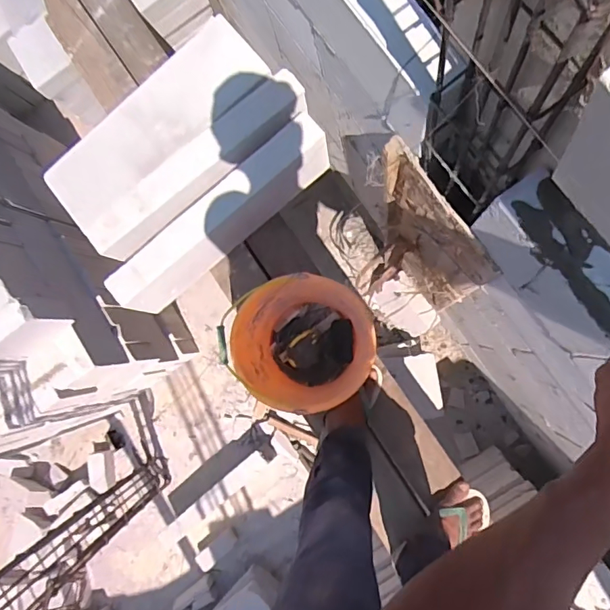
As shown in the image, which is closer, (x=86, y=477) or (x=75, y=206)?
(x=75, y=206)

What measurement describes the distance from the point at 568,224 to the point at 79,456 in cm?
216.6

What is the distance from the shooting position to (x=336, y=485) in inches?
32.94

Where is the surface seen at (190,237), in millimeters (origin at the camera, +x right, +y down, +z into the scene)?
(-264, -157, 1118)

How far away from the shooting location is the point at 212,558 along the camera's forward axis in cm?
196.8

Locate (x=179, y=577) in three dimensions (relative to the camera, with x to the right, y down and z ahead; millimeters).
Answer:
(-522, 1133, 2020)

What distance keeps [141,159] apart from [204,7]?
29.26 inches

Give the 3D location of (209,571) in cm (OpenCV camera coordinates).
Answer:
(-38.5, 107.3, 195.3)

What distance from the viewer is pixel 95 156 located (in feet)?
3.642

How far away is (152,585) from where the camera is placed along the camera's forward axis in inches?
79.05

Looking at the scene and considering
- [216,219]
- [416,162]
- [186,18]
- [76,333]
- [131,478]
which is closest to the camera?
[416,162]

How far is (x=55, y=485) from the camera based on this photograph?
2.082m

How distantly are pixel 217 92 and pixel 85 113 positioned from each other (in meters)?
0.742

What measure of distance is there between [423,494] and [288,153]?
84.6 centimetres

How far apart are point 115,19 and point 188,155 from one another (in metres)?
0.598

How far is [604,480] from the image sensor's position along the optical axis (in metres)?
0.334

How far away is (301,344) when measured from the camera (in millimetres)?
1138

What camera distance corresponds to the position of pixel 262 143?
1.118 metres

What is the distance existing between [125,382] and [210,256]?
827 millimetres

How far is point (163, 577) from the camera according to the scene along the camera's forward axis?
6.660 ft

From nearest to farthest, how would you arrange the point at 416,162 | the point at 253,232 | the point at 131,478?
the point at 416,162 < the point at 253,232 < the point at 131,478

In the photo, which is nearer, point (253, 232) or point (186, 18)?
point (253, 232)

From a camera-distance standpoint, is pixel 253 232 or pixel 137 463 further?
pixel 137 463
